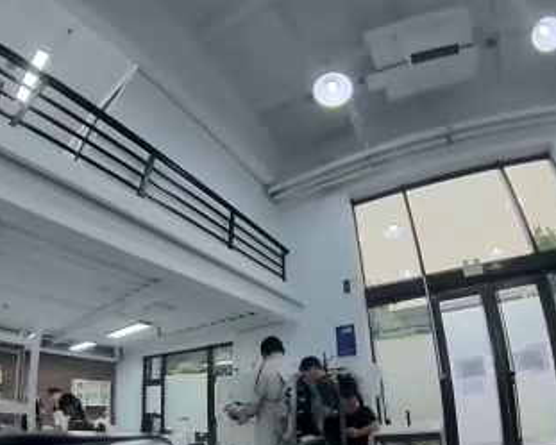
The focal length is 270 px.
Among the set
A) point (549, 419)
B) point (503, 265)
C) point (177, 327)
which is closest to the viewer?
point (549, 419)

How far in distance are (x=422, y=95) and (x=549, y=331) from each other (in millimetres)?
4003

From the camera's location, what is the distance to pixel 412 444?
2.02 meters

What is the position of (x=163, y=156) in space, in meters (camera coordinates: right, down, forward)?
(-1.257, -0.772, 3.081)

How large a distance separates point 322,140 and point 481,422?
5272 millimetres

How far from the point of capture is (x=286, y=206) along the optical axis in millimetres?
5243

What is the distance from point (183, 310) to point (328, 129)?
154.35 inches

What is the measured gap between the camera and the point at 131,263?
7.496 ft

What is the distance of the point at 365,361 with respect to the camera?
10.234 feet

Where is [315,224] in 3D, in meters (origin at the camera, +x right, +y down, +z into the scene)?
(0.638, 0.019, 4.714)

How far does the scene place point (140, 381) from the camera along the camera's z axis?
193.61 inches

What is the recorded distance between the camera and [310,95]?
452.8 centimetres

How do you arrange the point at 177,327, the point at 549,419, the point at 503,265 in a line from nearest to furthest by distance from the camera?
1. the point at 549,419
2. the point at 503,265
3. the point at 177,327

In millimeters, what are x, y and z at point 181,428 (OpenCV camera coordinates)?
(-2005, 3712, 4037)

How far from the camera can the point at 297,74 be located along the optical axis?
167.51 inches

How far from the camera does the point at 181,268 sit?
2.50 m

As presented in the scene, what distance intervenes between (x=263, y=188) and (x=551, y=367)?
17.198 feet

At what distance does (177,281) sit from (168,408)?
3731 mm

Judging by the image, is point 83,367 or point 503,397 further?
point 83,367

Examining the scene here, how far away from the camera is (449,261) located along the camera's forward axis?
11.436 ft

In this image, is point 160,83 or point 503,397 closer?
point 503,397

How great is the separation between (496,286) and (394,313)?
1.54 m

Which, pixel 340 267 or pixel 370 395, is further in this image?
pixel 340 267
